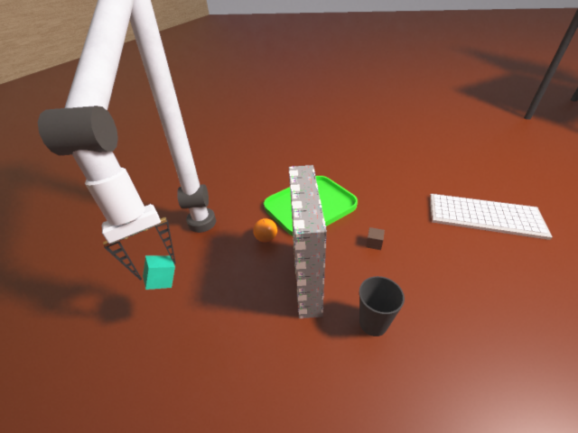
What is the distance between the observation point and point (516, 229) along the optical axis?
2.703ft

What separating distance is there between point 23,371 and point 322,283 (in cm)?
65.2

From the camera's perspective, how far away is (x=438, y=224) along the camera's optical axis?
2.872ft

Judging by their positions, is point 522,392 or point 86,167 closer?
point 86,167

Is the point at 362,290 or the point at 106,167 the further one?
the point at 362,290

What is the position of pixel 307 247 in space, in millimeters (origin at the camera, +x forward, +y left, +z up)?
(513, -32, -54)

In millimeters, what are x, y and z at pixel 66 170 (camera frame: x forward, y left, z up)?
(1228, 930, 194)

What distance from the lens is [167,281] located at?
570mm

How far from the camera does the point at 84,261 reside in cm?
83.8

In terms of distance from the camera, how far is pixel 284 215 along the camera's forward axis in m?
0.937

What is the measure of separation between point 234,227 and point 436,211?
0.620 m

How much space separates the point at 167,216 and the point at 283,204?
38.3 cm

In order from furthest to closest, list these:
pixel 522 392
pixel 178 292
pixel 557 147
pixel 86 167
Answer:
pixel 557 147 > pixel 178 292 > pixel 522 392 > pixel 86 167

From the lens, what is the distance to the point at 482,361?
582mm

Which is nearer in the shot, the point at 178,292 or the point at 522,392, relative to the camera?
the point at 522,392

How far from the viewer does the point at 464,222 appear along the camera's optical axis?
2.807ft

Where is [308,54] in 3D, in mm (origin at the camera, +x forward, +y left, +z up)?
(2447, -162, 1349)

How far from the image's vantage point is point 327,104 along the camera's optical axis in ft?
5.309

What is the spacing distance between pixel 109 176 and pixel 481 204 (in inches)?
38.76

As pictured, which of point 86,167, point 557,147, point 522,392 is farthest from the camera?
point 557,147

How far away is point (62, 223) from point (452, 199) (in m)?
1.267

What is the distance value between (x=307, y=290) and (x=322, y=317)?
0.112m

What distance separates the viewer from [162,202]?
102.6 centimetres
